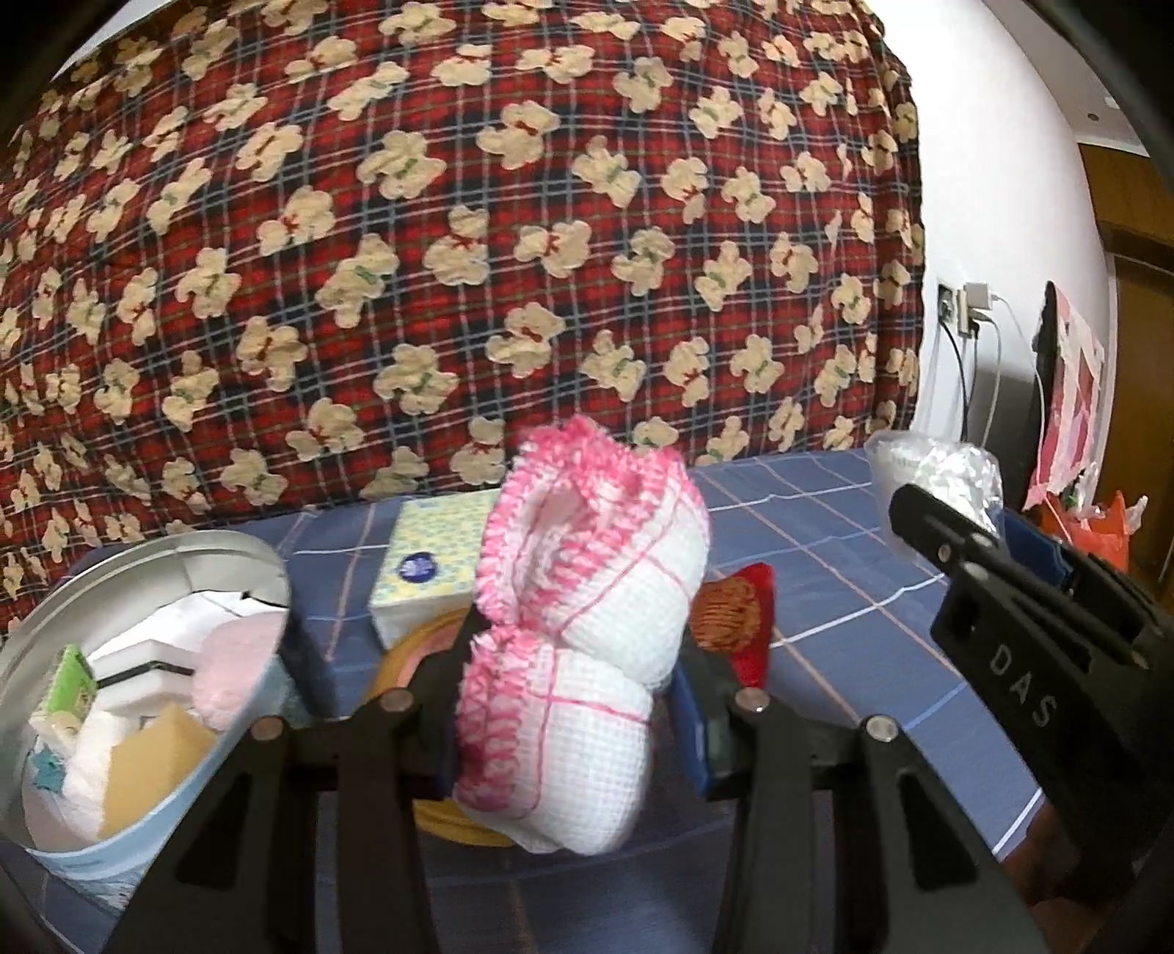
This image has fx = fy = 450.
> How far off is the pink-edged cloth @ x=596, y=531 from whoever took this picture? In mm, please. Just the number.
96
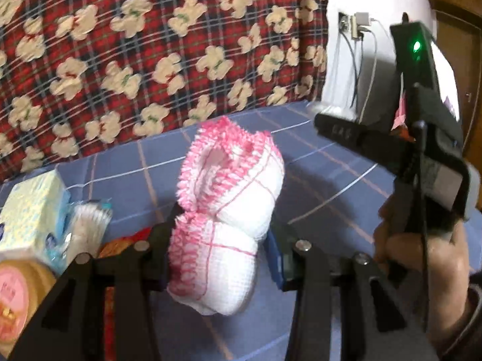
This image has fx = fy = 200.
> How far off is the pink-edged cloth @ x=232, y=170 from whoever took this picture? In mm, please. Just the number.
95
